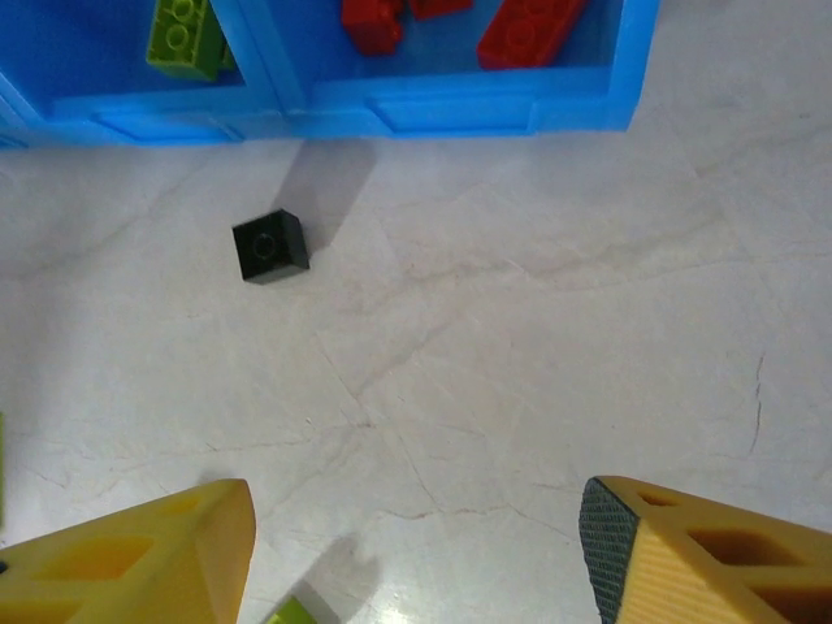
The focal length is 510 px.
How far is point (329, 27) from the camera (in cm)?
24.5
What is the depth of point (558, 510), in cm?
24.7
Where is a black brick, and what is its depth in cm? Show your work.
Pixel: (271, 246)
Edges: (238, 255), (304, 236)
Size in pixels = √((304 − 238)² + (255 − 236)²) = 69 px
Real size ≈ 3.6 cm
Distance from the camera = focal length × real size / size in pixels = 510 × 3.6 / 69 = 26.6 cm
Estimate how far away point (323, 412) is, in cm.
28.1
